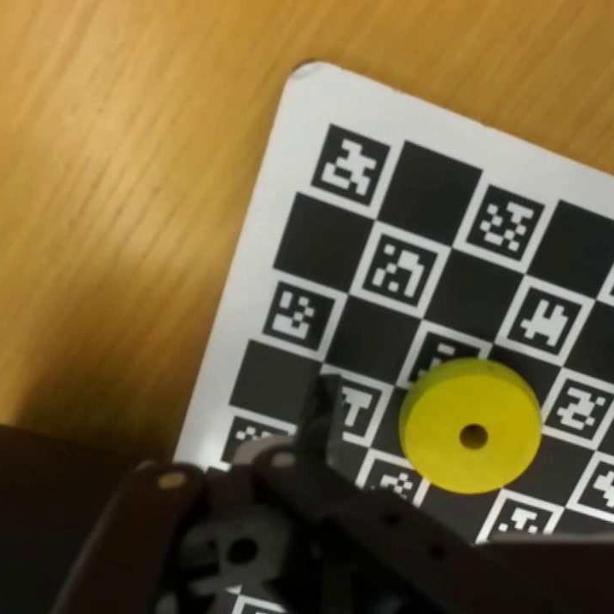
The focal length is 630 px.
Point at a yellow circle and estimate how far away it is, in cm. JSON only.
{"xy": [469, 414], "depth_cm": 15.9}
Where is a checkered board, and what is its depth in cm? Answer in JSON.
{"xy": [443, 246], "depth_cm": 15.5}
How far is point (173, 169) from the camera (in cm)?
15.5
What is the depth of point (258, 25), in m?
0.14
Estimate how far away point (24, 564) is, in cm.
11.2
